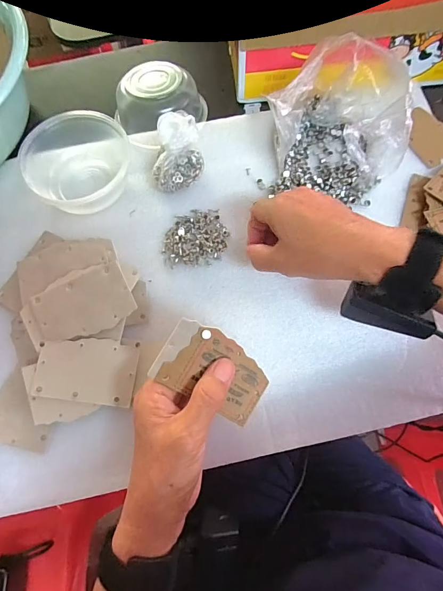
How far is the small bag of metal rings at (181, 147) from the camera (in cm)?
38.5
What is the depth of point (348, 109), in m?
0.317
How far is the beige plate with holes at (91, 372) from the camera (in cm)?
32.2
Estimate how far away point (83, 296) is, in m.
0.329
